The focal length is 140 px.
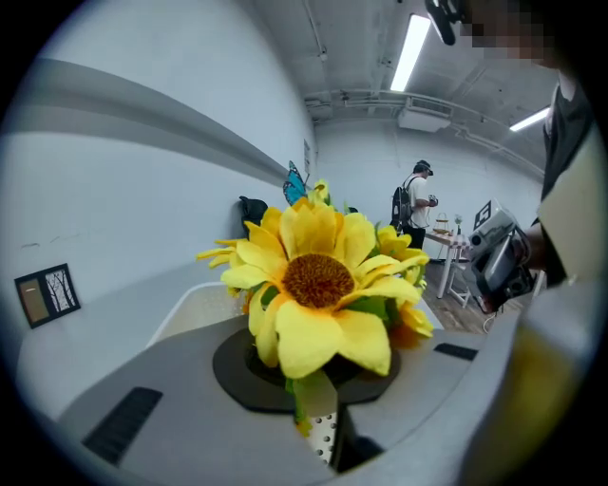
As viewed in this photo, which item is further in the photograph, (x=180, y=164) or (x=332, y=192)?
(x=332, y=192)

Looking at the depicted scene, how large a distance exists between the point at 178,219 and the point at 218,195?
0.31 meters

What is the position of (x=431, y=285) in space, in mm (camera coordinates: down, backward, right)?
(660, -1611, 1882)

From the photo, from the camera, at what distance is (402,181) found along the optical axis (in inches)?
94.81

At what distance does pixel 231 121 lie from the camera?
2.028 feet

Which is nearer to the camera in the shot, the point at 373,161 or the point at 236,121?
the point at 236,121

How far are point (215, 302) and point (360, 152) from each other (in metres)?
3.24

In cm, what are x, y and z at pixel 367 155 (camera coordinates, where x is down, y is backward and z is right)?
(-170.1, -248.4, 130.3)

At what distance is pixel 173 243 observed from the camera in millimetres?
542

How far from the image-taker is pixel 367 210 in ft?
8.90

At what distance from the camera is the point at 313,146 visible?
2.51 metres

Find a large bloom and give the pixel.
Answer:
(318, 285)

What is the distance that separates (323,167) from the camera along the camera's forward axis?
2757mm

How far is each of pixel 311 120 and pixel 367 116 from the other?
118.1 cm

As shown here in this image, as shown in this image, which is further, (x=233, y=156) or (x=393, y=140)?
(x=393, y=140)

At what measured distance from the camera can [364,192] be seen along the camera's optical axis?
2.65 m

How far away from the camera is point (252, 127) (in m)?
0.80

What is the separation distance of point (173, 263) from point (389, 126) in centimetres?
379.9
